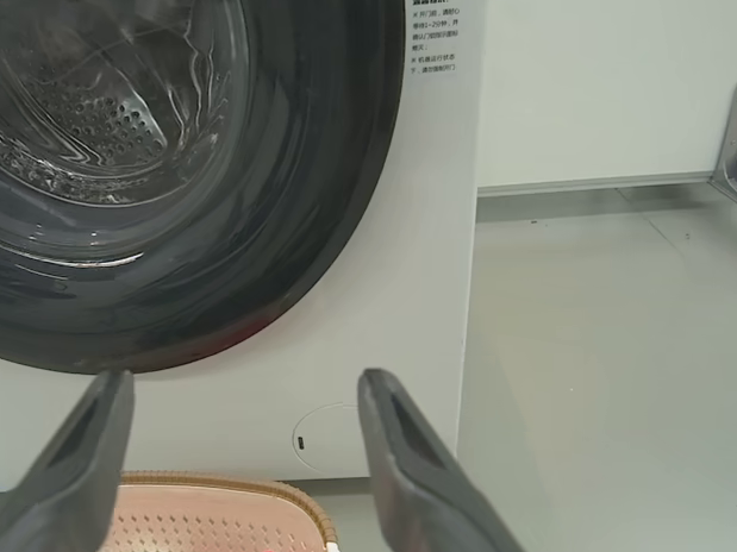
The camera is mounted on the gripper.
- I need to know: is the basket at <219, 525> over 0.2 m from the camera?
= yep
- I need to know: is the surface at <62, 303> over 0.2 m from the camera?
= yep
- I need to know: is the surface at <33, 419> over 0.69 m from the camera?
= nope
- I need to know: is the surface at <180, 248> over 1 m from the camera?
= nope
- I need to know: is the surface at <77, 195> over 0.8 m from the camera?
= nope
